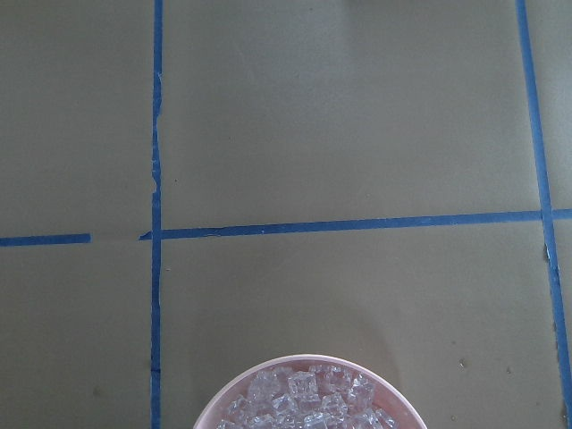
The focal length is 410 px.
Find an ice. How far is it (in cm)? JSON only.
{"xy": [360, 395], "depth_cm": 36.0}
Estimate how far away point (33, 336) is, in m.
0.434
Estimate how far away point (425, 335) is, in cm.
41.2
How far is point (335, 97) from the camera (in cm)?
44.9
